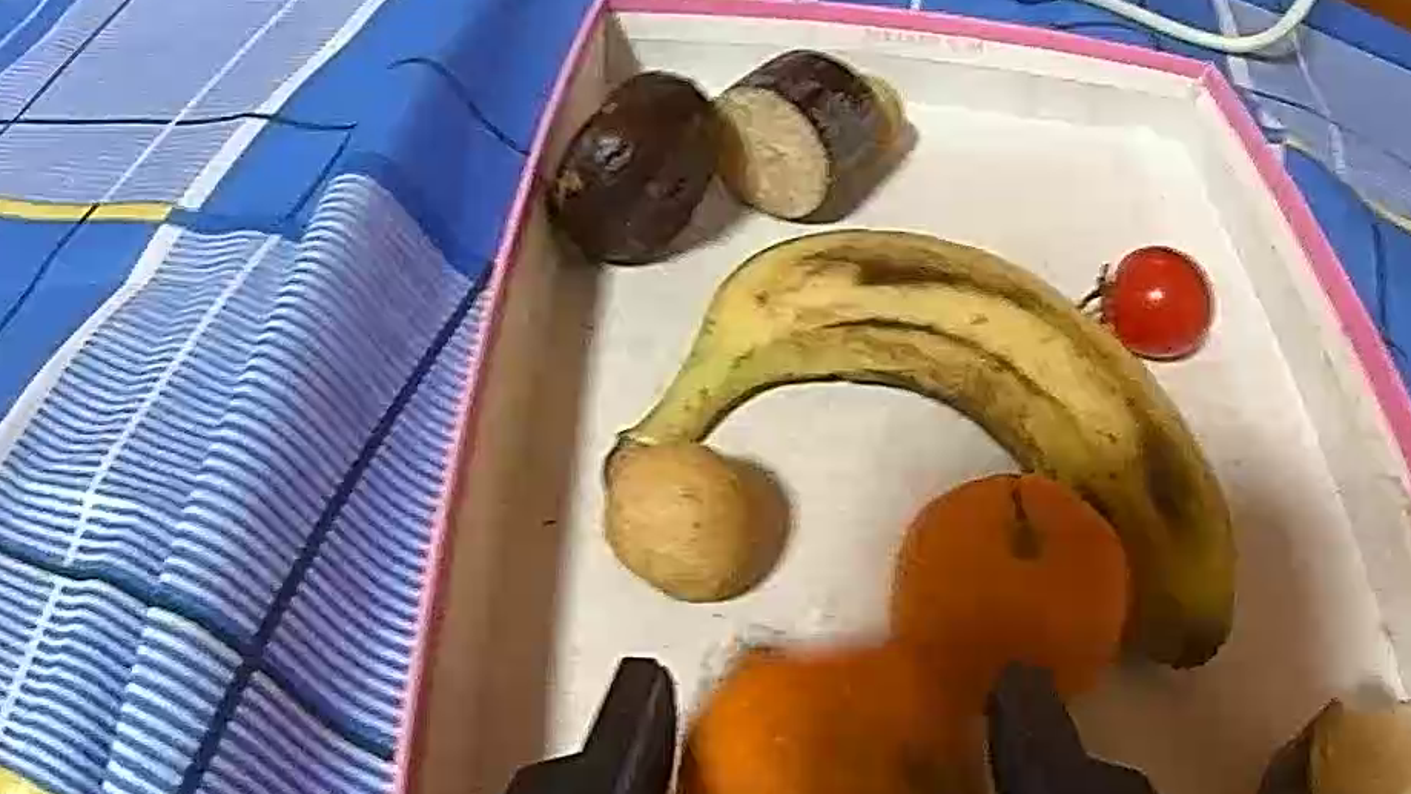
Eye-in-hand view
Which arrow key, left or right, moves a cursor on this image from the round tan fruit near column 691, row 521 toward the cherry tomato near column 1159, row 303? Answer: right
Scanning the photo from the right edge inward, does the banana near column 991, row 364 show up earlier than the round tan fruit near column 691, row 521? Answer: yes
